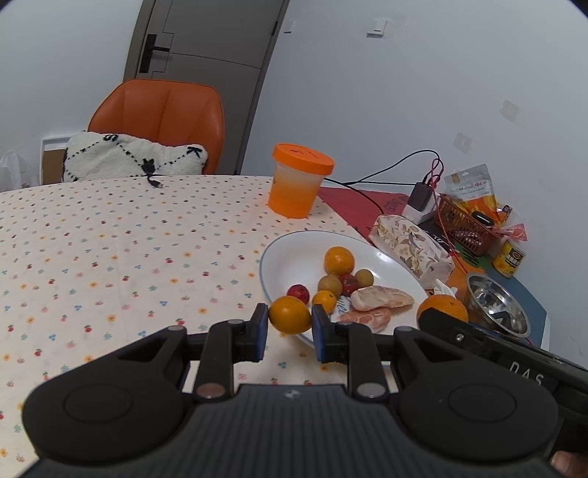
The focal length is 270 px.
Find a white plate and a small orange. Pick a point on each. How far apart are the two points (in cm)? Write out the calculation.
White plate: at (293, 259), depth: about 32.2 cm
Small orange: at (340, 261), depth: about 32.4 cm
Offset across the image: about 5.6 cm
Depth offset = 32.4 - 32.2 = 0.2 cm
Distance = sqrt(offset across the image^2 + depth offset^2) = sqrt(5.6^2 + 0.2^2) = 5.6 cm
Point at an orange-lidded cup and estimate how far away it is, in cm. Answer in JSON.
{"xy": [301, 171], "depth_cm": 41.1}
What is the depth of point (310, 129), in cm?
127.3
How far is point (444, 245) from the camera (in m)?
0.583
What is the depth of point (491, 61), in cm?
53.4
